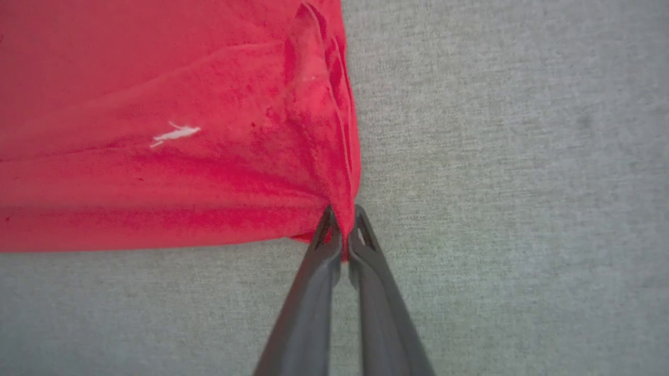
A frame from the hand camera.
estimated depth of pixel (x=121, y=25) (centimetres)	12.6
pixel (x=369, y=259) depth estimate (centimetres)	7.6
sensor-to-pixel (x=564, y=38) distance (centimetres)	9.9
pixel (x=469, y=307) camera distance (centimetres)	10.2
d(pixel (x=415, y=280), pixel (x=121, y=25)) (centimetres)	18.7
